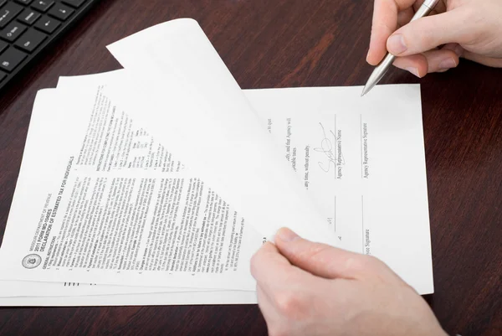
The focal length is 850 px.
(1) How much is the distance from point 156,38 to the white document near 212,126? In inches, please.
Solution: Roughly 4.4 inches.
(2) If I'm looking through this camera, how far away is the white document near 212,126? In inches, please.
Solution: Approximately 28.9 inches.
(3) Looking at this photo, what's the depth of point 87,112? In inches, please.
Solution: 33.6 inches.
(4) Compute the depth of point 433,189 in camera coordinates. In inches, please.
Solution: Point 433,189 sits about 29.5 inches away.
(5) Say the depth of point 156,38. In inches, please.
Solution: Looks like 31.0 inches.
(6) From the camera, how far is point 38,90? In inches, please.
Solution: The depth is 34.6 inches.
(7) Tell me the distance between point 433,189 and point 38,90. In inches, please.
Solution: They're about 16.3 inches apart.
